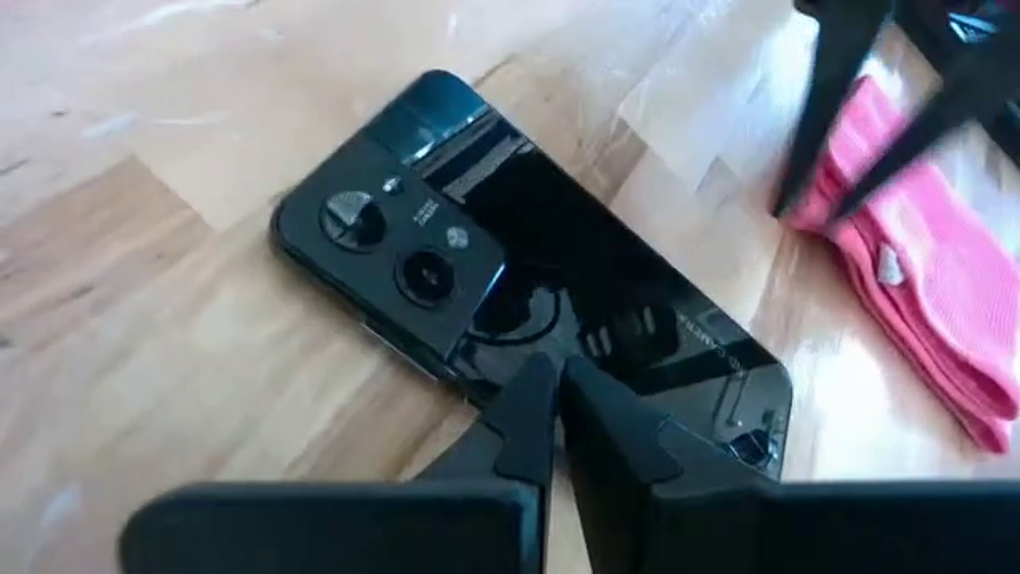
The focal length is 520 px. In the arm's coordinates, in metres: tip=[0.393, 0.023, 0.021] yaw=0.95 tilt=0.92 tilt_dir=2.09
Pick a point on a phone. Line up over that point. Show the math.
Phone: at (526, 319)
Where the gripper would land: (517, 401)
Offset right in the picture: about -0.003 m
Offset up in the picture: about 0.018 m
Picture right, in the arm's axes = (cos(yaw), sin(yaw)) = (cos(0.95), sin(0.95)) = (0.582, 0.813)
Picture up, in the arm's axes = (-sin(yaw), cos(yaw)) = (-0.813, 0.582)
Move = offset right * picture right + offset up * picture up = -0.003 * (0.582, 0.813) + 0.018 * (-0.813, 0.582) = (-0.016, 0.008) m
Target = tip + move = (0.393, 0.023) + (-0.016, 0.008) = (0.377, 0.031) m
Length of the move = sqrt((-0.016)^2 + 0.008^2) = 0.018 m
Lined up already (within 0.02 m)? 0.018 < 0.02, so yes
